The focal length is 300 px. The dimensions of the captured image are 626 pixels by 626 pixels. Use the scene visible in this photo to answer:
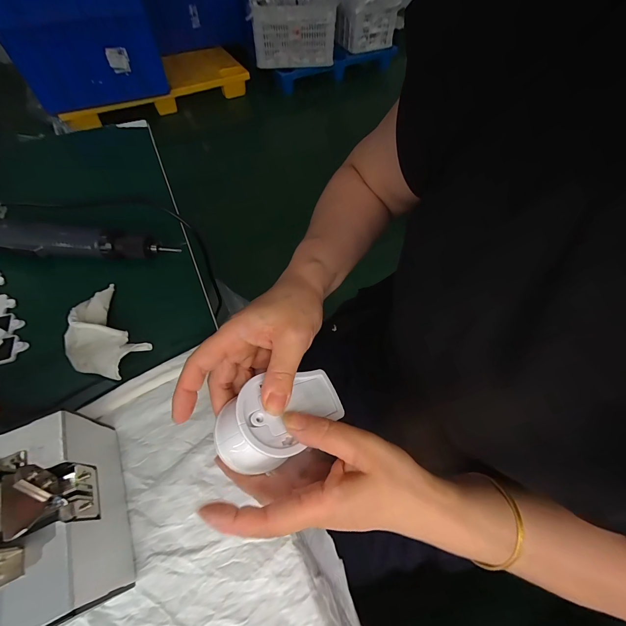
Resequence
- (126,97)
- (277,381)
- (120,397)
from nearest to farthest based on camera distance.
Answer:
(277,381)
(120,397)
(126,97)

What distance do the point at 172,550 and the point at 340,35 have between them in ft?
8.825

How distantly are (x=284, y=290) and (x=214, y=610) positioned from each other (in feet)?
0.810

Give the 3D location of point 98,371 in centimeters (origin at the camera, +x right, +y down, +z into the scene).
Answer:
(-21.9, 6.0, 31.2)

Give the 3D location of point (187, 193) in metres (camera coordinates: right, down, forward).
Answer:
(-0.565, -0.541, 1.374)

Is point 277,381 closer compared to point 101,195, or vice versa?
point 277,381

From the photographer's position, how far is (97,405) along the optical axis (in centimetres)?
29.6

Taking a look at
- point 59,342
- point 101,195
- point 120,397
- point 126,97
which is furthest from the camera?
point 126,97

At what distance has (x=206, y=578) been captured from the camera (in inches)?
9.37

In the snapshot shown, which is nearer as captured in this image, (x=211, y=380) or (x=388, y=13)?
(x=211, y=380)

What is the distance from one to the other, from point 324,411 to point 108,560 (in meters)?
0.201

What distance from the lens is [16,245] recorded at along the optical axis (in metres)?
0.376

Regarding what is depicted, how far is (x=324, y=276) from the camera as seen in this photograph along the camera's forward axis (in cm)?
27.4

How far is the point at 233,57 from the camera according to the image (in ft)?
6.351

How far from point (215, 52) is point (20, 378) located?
2.475 m

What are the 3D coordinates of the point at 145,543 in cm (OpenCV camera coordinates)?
(-13.6, 18.8, 24.8)

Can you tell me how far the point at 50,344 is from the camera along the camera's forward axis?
0.345 meters

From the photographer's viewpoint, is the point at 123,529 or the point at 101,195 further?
the point at 101,195

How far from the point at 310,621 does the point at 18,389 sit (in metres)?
0.353

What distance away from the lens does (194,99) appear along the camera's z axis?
5.843 ft

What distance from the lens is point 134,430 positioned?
0.294m

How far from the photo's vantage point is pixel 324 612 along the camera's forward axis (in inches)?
9.29
